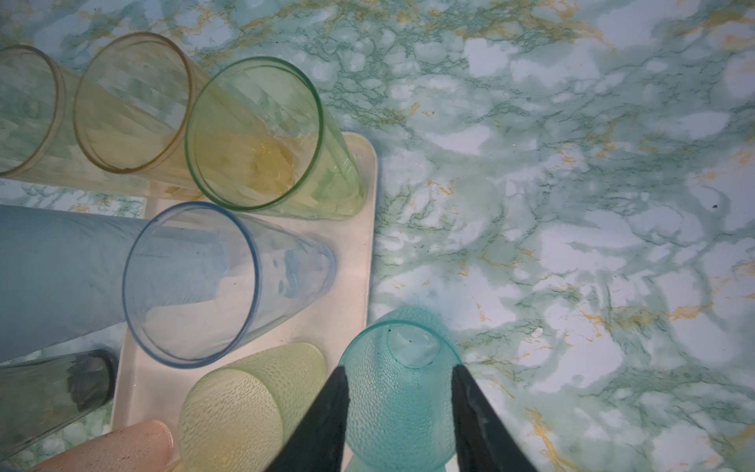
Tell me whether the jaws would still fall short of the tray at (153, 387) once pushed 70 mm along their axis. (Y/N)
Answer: Y
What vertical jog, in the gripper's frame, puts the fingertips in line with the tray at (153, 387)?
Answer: down 18.6 cm
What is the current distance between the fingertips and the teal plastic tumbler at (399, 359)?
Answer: 17.7 cm
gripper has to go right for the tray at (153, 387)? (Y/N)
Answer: N
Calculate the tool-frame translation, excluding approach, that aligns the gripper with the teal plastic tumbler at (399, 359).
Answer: right 0.6 cm, down 13.3 cm
